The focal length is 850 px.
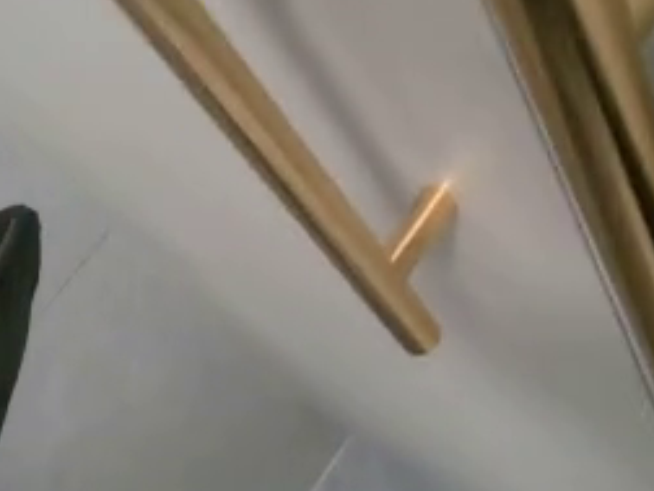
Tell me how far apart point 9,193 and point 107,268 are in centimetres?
9.7

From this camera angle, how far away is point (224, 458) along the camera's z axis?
748 mm

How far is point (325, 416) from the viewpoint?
816 millimetres

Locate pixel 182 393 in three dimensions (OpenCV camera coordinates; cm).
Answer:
(-11.8, 12.1, 69.1)

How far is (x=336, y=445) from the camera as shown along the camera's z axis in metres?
0.84

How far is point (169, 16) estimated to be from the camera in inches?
5.03

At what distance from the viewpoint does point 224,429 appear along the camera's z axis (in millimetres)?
736

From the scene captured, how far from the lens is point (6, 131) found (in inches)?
20.31

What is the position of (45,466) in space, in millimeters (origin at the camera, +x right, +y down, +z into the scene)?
(-210, 165, 627)

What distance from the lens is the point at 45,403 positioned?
0.61 meters

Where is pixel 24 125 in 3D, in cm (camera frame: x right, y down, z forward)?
(-18.0, -7.1, 50.2)

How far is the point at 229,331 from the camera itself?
0.70 meters

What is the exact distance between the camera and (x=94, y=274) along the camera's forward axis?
1.964ft
